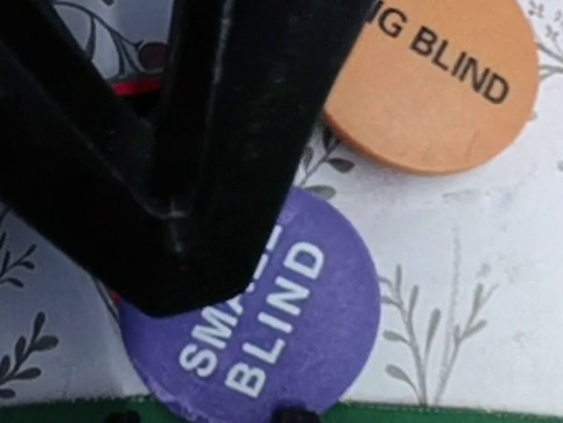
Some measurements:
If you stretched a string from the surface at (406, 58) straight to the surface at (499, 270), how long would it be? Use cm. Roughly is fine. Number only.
4

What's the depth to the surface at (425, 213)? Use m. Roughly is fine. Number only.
0.10

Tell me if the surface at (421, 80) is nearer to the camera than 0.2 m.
Yep.

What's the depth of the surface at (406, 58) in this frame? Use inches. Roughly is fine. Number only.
4

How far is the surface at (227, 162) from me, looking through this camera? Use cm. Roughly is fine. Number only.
6

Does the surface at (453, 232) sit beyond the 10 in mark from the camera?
Nope.

